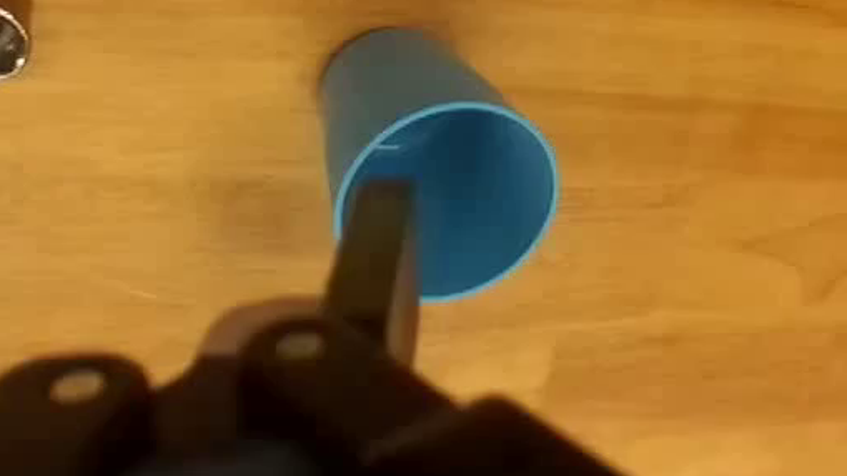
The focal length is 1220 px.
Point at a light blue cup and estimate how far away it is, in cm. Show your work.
Pixel: (488, 190)
Edges: (322, 79), (525, 256)
Span in pixels = √((525 - 322)² + (256 - 79)²) = 269 px
Physical span ≈ 9.7 cm
Depth = focal length · physical span / span in pixels = 1220 · 9.7 / 269 = 44.0 cm
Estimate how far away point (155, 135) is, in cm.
44.6
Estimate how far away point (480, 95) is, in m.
0.409
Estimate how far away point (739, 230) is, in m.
0.560
